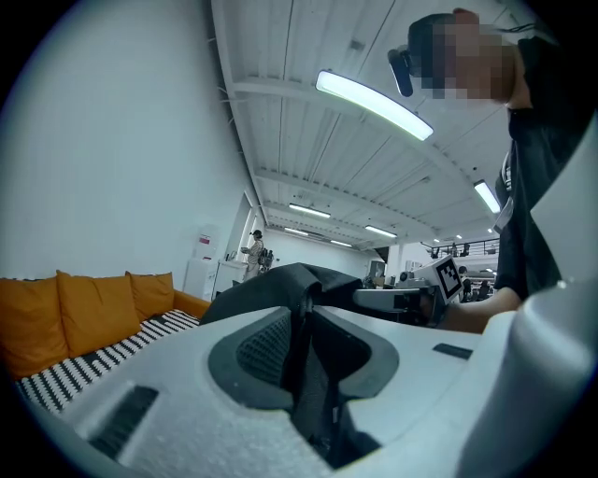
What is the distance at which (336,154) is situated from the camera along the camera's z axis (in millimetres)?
2037

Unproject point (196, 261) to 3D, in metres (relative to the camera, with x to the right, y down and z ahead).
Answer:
(-1.278, 0.301, 1.530)

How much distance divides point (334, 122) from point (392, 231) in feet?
13.869

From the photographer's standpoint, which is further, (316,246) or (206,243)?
(316,246)

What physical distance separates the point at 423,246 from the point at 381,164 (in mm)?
5590

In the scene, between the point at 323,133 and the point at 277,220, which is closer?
the point at 323,133

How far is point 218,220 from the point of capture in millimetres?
2186

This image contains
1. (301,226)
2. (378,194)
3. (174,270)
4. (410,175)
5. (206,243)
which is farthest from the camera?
(301,226)

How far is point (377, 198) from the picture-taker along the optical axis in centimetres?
295.6

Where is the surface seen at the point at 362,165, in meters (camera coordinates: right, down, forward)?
(1.082, -1.238, 2.129)

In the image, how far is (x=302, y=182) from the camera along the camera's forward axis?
9.726 ft

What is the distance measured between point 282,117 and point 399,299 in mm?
2225

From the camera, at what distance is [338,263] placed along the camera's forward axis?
19.476 feet

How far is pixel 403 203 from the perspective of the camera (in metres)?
2.811

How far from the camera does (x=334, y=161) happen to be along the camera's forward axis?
220.9 centimetres

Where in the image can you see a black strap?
(306, 373)

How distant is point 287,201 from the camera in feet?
14.237

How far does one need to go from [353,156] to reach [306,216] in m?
3.025
